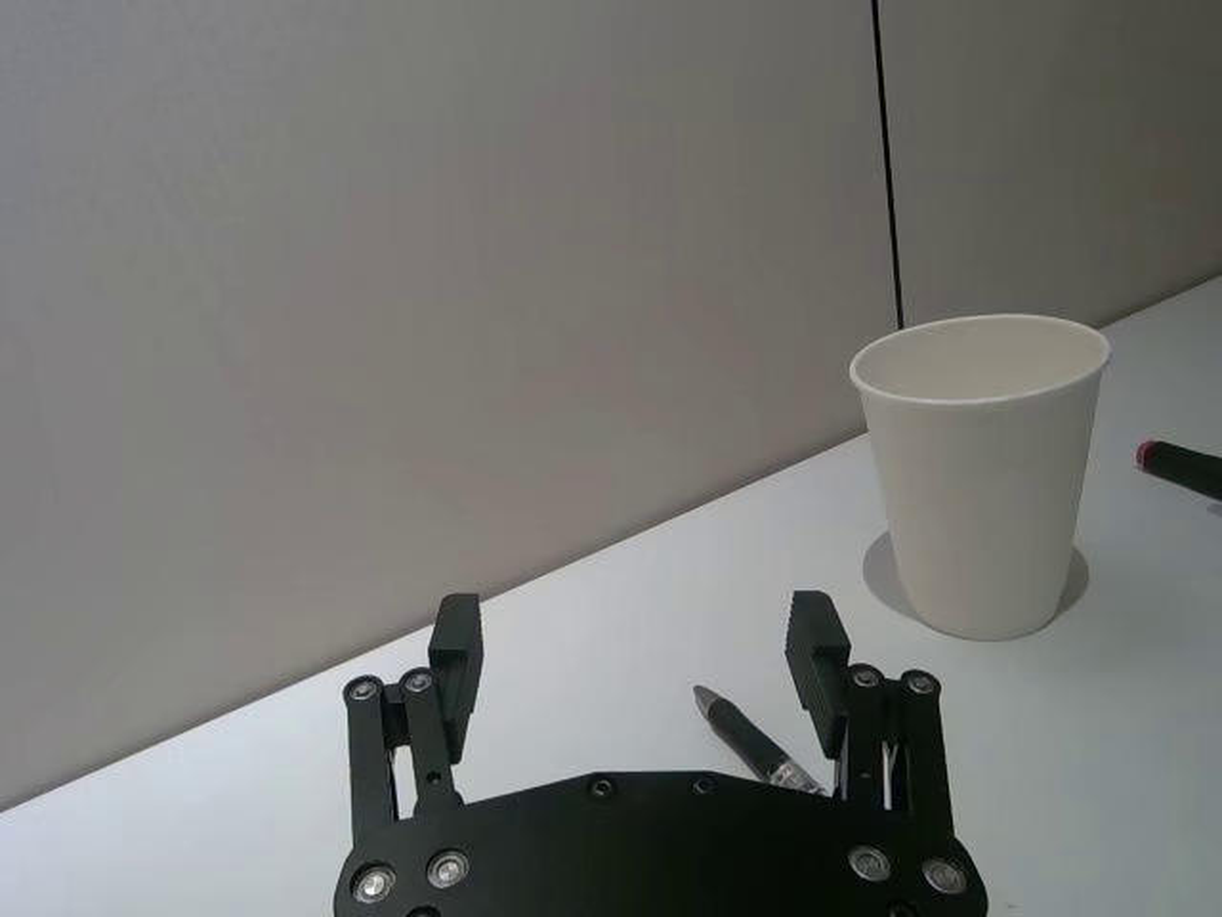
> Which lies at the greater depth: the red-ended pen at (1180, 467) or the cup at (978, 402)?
the red-ended pen
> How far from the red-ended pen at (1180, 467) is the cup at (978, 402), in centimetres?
19.4 centimetres
